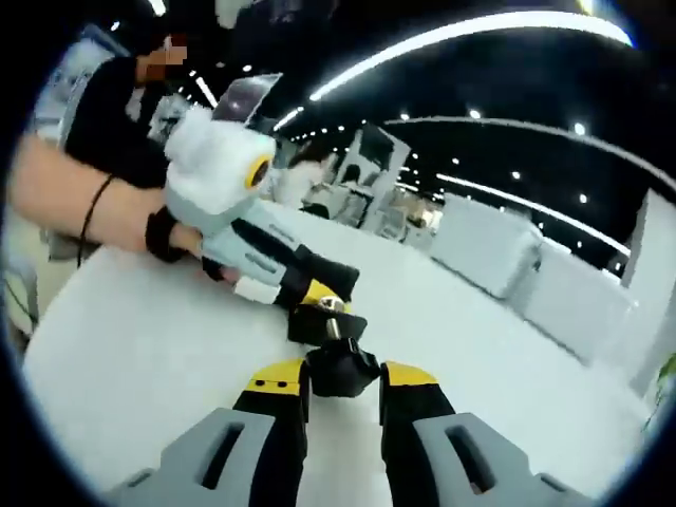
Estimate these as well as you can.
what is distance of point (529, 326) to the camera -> I'd estimate 455 millimetres.
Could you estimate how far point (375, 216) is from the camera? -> Looks like 3536 millimetres.
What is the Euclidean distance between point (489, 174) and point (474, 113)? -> roughly 2196 millimetres
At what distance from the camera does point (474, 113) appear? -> It's roughly 2439 millimetres from the lens.
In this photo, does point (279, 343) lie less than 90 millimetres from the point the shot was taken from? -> no
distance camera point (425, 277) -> 516 millimetres from the camera.
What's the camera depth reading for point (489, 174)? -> That's 4142 millimetres.
